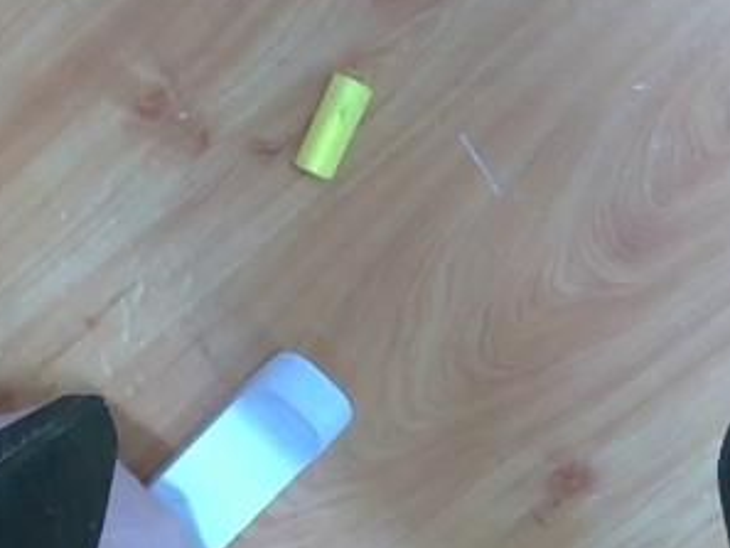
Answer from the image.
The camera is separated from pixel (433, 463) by 0.335m.
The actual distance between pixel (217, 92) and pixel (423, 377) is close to 0.108m.
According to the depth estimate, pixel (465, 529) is 0.337m from the camera.
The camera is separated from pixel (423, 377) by 0.332m.
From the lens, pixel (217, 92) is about 0.326m away.
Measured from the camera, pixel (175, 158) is 0.328m away.
